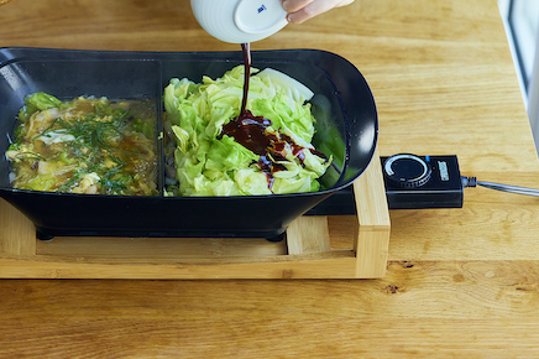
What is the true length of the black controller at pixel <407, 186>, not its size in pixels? about 14.6 cm
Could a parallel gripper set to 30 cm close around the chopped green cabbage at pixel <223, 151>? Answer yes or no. yes
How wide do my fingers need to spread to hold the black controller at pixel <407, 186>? about 5.2 cm
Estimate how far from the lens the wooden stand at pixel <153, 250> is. about 94.7 cm
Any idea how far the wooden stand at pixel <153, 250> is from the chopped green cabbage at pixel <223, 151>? about 11.4 cm
